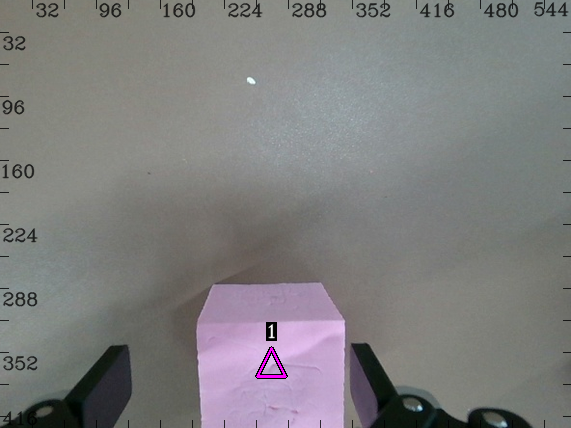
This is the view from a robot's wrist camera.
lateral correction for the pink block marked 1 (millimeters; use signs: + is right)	14
